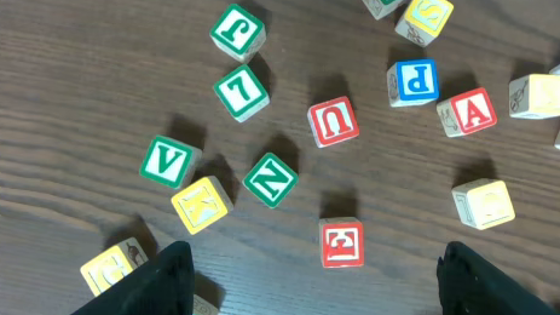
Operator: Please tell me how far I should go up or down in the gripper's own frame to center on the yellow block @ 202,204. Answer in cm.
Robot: down 9.8 cm
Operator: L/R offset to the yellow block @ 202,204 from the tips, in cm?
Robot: left 7.7 cm
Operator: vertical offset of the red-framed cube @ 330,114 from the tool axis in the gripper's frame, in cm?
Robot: down 4.7 cm
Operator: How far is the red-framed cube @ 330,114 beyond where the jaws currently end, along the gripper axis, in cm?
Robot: 18.9 cm
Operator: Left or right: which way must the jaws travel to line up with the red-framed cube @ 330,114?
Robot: right
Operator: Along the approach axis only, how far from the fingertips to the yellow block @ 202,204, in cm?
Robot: 15.1 cm
